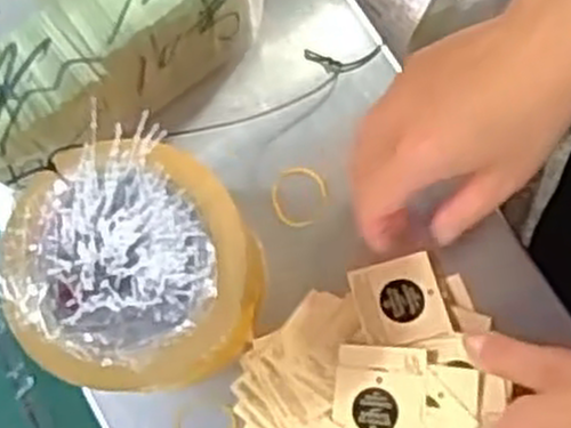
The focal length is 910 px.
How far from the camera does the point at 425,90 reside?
1.281 ft

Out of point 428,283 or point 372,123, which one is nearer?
point 372,123

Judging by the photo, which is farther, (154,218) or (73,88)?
(73,88)

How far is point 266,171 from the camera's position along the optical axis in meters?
0.523

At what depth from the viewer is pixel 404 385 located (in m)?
0.465

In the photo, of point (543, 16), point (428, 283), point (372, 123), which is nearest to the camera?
point (543, 16)

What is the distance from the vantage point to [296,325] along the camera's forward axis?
479 millimetres

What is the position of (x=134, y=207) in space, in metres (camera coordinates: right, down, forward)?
(-0.064, -0.003, 0.388)

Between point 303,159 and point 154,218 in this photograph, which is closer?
point 154,218

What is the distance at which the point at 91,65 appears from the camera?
0.442 m

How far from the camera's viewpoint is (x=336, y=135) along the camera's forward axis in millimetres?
525

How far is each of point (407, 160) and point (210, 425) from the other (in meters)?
0.187

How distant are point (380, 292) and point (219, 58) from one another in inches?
6.43

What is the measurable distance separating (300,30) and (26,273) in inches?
9.00

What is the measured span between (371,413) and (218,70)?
8.24 inches

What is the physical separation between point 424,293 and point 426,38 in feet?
0.592

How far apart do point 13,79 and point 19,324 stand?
0.120 metres

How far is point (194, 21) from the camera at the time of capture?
469 millimetres

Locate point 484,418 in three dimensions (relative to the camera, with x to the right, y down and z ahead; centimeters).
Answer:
(9.8, 9.9, 45.7)

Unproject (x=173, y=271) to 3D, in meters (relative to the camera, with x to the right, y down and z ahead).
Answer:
(-0.047, 0.024, 0.388)

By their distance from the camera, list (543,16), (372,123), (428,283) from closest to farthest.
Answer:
(543,16) < (372,123) < (428,283)

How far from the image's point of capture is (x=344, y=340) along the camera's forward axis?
47.6 cm

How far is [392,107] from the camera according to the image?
40.0 centimetres
